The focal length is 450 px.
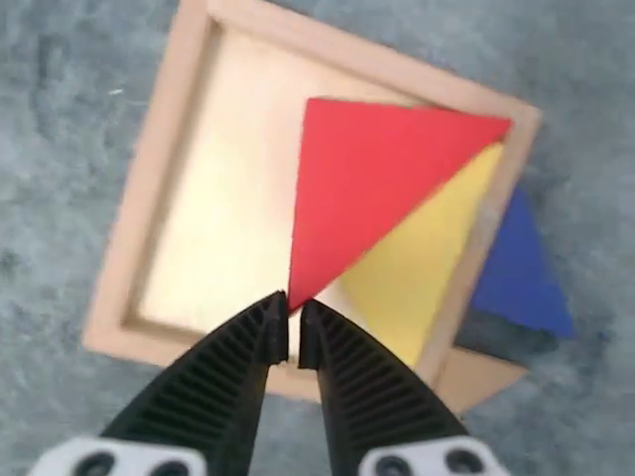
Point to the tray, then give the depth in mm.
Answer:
(150, 189), 143 mm

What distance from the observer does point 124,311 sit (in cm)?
15.0

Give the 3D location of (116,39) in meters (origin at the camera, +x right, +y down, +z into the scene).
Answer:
(-0.066, -0.062, 0.140)

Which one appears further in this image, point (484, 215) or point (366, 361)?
point (484, 215)

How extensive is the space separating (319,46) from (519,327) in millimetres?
126

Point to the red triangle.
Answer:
(377, 189)

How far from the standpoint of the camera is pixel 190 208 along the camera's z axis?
0.150m

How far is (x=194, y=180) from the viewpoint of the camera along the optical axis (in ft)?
0.487

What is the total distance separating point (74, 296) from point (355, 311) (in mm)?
97

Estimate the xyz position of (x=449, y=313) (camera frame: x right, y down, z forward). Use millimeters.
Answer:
(45, 27, 163)

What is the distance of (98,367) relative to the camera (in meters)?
0.159

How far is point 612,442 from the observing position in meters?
0.188

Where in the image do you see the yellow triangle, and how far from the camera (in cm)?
(417,278), 15.9 cm

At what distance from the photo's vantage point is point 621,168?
0.166 metres

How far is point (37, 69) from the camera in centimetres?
13.9

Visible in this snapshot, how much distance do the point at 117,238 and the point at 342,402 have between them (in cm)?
9.5

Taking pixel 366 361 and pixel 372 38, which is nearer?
pixel 366 361

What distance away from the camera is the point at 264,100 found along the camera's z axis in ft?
0.479

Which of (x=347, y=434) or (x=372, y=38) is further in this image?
(x=372, y=38)

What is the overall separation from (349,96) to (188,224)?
0.069 metres
